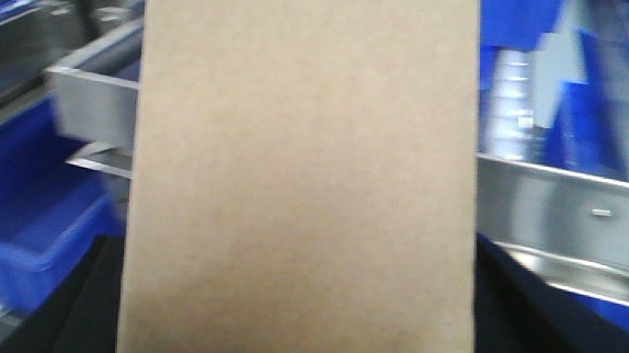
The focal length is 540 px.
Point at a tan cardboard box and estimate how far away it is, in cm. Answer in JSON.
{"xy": [298, 259], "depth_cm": 8.0}
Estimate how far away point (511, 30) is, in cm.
54.7
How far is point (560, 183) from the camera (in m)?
0.39
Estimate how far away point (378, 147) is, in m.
0.08
